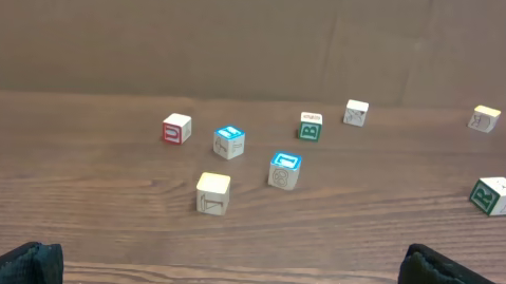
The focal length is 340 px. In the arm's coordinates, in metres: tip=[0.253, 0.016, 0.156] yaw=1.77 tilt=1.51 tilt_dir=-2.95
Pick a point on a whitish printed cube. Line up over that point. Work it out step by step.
Whitish printed cube: at (497, 196)
Spot straight below the gripper: below the picture
Error right in the picture ≈ 0.302 m
Error up in the picture ≈ 0.216 m
Picture right, in the arm's axes = (cos(yaw), sin(yaw)) = (cos(1.77), sin(1.77)) = (-0.198, 0.980)
Picture up, in the arm's axes = (-sin(yaw), cos(yaw)) = (-0.980, -0.198)
Move = error right × picture right + error up × picture up = 0.302 × (-0.198, 0.980) + 0.216 × (-0.980, -0.198) = (-0.271, 0.253) m
New position = tip + move = (0.253, 0.016) + (-0.271, 0.253) = (-0.018, 0.269) m
Length of the move = √((-0.271)² + 0.253²) = 0.371 m
Lined up before the move (within 0.02 m)? 0.371 ≥ 0.02, so no
